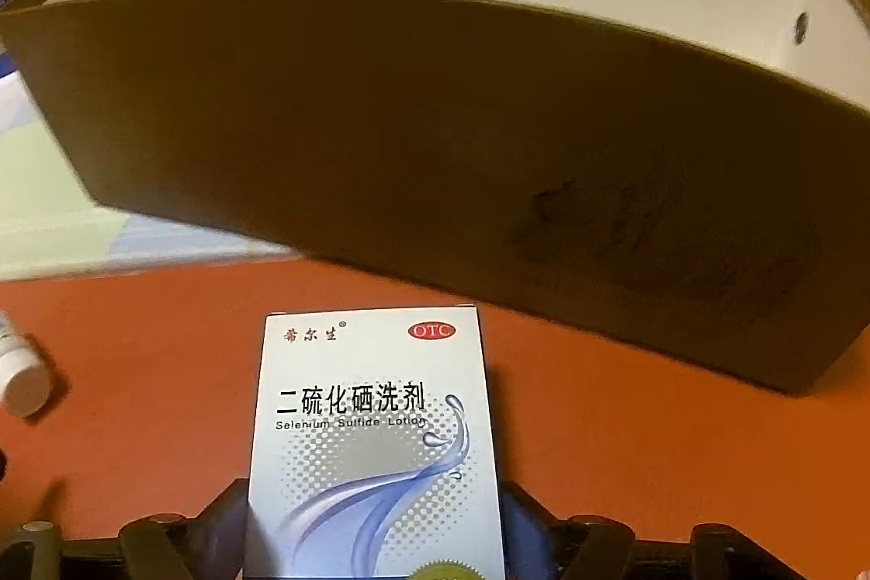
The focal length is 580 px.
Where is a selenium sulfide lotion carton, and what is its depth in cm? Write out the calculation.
Position in the image: (372, 469)
Edge pixels: (250, 472), (497, 483)
Span in pixels = sqrt((497 - 250)^2 + (483 - 472)^2) = 247 px
Physical span ≈ 5.5 cm
Distance = focal length * physical span / span in pixels = 580 * 5.5 / 247 = 12.9 cm
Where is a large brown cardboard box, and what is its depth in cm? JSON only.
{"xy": [455, 150], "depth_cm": 15.9}
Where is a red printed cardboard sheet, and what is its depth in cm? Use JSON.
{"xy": [688, 438], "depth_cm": 18.2}
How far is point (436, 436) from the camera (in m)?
0.13
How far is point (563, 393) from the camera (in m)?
0.20
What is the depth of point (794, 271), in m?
0.14
